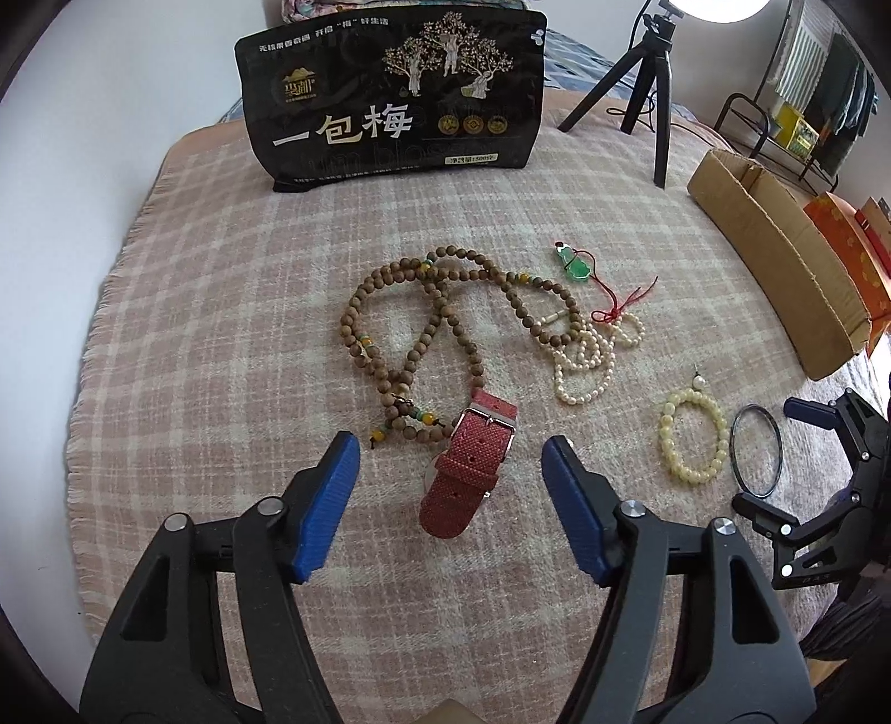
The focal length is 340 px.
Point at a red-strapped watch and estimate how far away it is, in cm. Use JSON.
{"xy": [487, 426], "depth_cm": 11.7}
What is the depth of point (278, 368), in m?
0.177
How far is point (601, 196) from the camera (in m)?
0.264
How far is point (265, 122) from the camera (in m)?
0.193
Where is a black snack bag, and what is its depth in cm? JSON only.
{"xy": [419, 86], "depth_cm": 20.5}
